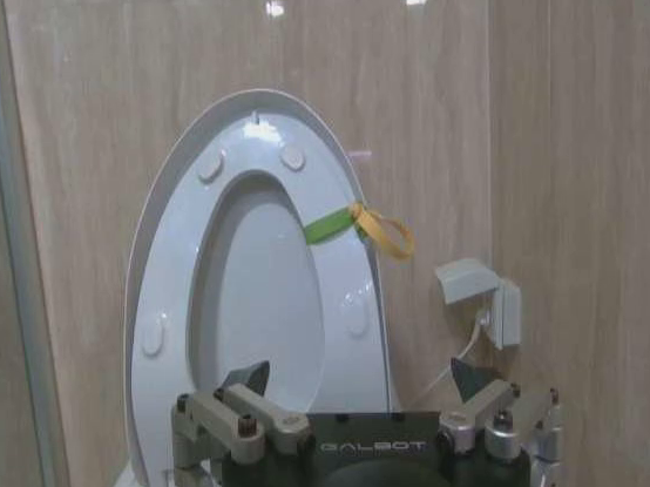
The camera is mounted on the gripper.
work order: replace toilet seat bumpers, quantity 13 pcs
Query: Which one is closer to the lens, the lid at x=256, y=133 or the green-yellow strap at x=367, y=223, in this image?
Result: the green-yellow strap
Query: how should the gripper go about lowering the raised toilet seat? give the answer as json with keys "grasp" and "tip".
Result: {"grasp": "hook or pinch the loop of the strap tied to the seat", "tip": "pull it forward gently and guide it down slowly so it doesn't slam"}
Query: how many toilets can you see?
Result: just one
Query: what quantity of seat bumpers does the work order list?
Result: 13 pcs
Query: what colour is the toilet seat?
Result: white
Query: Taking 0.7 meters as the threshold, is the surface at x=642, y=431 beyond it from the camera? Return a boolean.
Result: false
